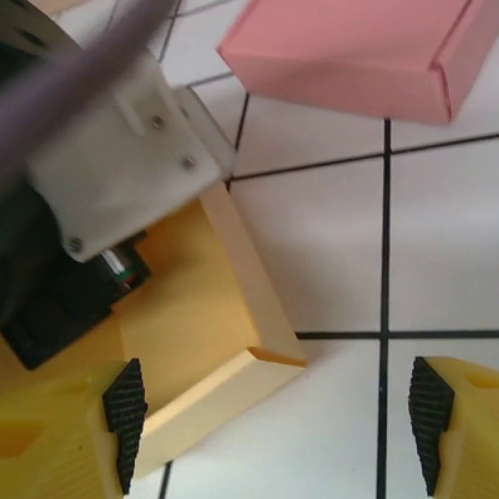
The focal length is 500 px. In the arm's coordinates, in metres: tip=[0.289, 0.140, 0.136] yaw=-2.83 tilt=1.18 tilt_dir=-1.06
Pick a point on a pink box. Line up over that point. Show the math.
Pink box: at (371, 27)
Going straight down, the gripper lands at: (426, 487)
Gap right in the picture ~ 0.024 m (as if seen from straight overhead; perspective puts the point's pixel left of the landing spot)
Gap up in the picture ~ 0.209 m
Picture right, in the arm's axes = (cos(yaw), sin(yaw)) = (cos(-2.83), sin(-2.83)) = (-0.952, -0.307)
Picture up, in the arm's axes = (-sin(yaw), cos(yaw)) = (0.307, -0.952)
Move = gap right * picture right + gap up * picture up = 0.024 * (-0.952, -0.307) + 0.209 * (0.307, -0.952) = (0.041, -0.206) m
Goal = tip + move = (0.289, 0.140) + (0.041, -0.206) = (0.330, -0.066) m
Distance to move = sqrt(0.041**2 + (-0.206)**2) = 0.210 m
Lined up before the move (within 0.02 m)? 0.210 >= 0.02, so no
